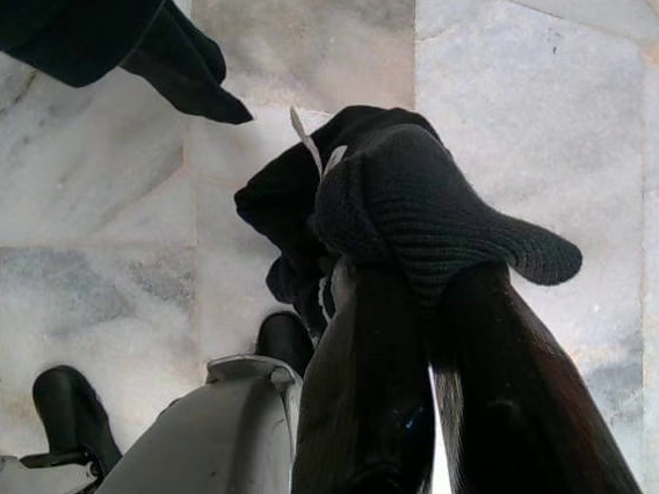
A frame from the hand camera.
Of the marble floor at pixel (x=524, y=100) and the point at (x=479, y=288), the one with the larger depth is the marble floor at pixel (x=524, y=100).
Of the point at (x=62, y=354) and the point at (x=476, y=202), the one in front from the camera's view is the point at (x=476, y=202).
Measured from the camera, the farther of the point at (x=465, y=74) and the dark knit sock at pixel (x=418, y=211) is the point at (x=465, y=74).
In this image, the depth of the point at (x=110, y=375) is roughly sixty-three centimetres.
